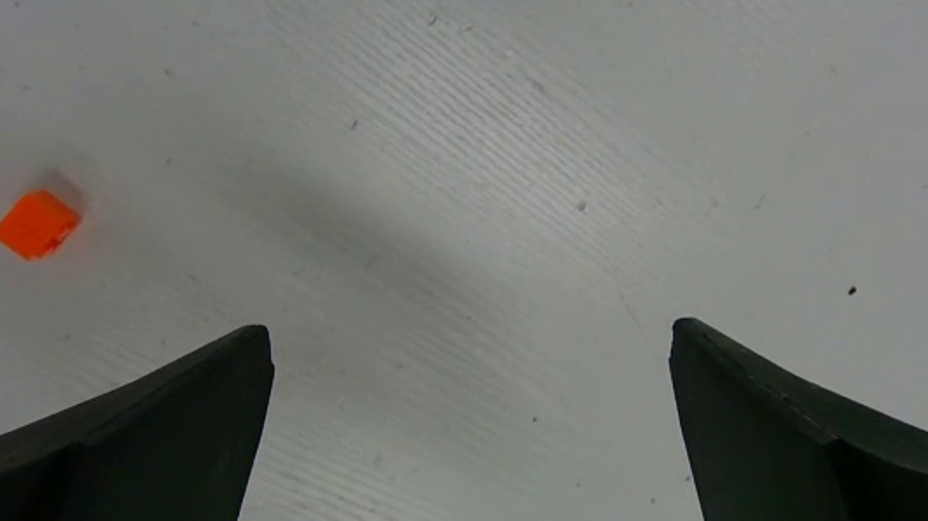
the red-orange lego aperture needed (mm) = 20
the red-orange lego observed depth (mm) = 204
